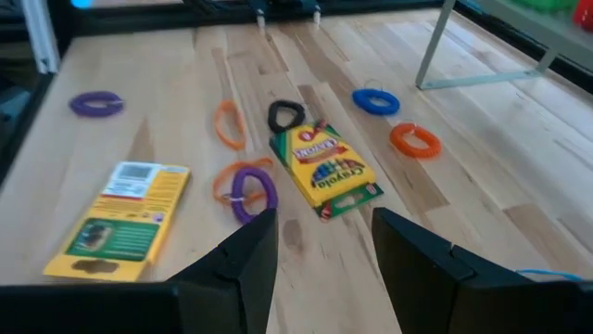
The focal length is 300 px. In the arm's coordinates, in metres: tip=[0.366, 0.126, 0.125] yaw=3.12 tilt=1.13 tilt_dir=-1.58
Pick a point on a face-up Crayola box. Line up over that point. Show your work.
Face-up Crayola box: at (332, 174)
Spot straight below the gripper: (325, 329)
Gap right in the image ≈ 0.012 m
Gap up in the image ≈ 0.133 m
Image right, in the arm's axes = (cos(yaw), sin(yaw)) = (cos(3.12), sin(3.12)) = (-1.000, 0.022)
Image up, in the arm's axes = (-sin(yaw), cos(yaw)) = (-0.022, -1.000)
Move = gap right · image right + gap up · image up = 0.012 · (-1.000, 0.022) + 0.133 · (-0.022, -1.000) = (-0.015, -0.133) m
Goal = tip + move = (0.366, 0.126) + (-0.015, -0.133) = (0.351, -0.007) m
Length of the move = √((-0.015)² + (-0.133)²) = 0.134 m
Lined up before moving (within 0.02 m)? 0.134 ≥ 0.02, so no
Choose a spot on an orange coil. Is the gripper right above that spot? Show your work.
Orange coil: at (406, 128)
Spot straight below the gripper: (325, 329)
Gap right in the image ≈ 0.103 m
Gap up in the image ≈ 0.210 m
Image right, in the arm's axes = (cos(yaw), sin(yaw)) = (cos(3.12), sin(3.12)) = (-1.000, 0.022)
Image up, in the arm's axes = (-sin(yaw), cos(yaw)) = (-0.022, -1.000)
Move = gap right · image right + gap up · image up = 0.103 · (-1.000, 0.022) + 0.210 · (-0.022, -1.000) = (-0.108, -0.208) m
Goal = tip + move = (0.366, 0.126) + (-0.108, -0.208) = (0.258, -0.082) m
Length of the move = √((-0.108)² + (-0.208)²) = 0.234 m
Lined up (within 0.02 m)? 0.234 ≥ 0.02, so no
